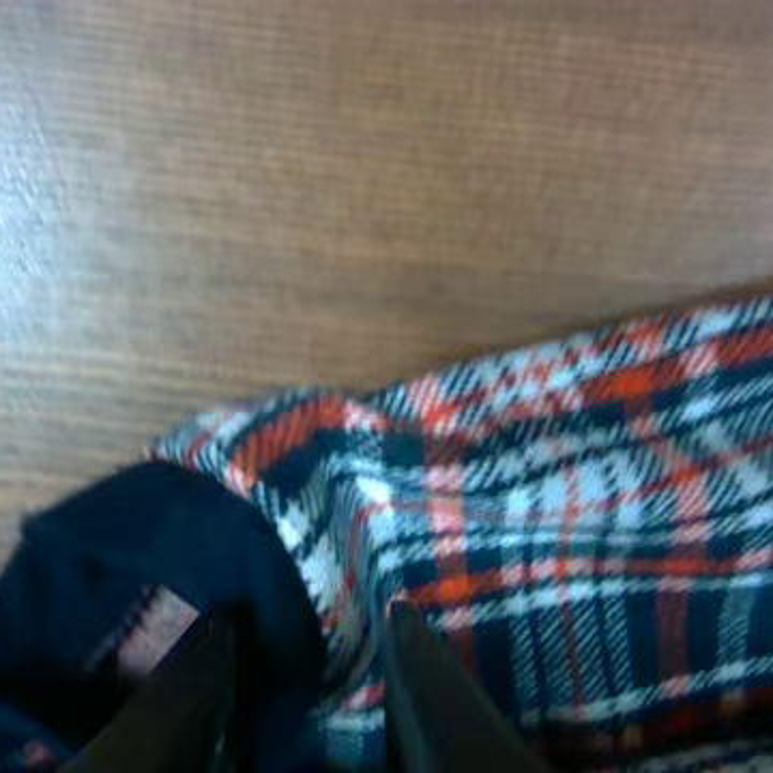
If this photo were placed immediately to the right of another photo, would the black garment located at (1, 694) be closer to the join than to this photo's outer edge?
Options: no | yes
Answer: yes
Should the camera pan left to bring the black garment located at (1, 694) to the centre of the shot?
Options: yes | no
Answer: yes
Is nudging the plaid located at (673, 501) to the right in the camera frame the way to close the gap between it and the gripper?
Options: no | yes
Answer: no
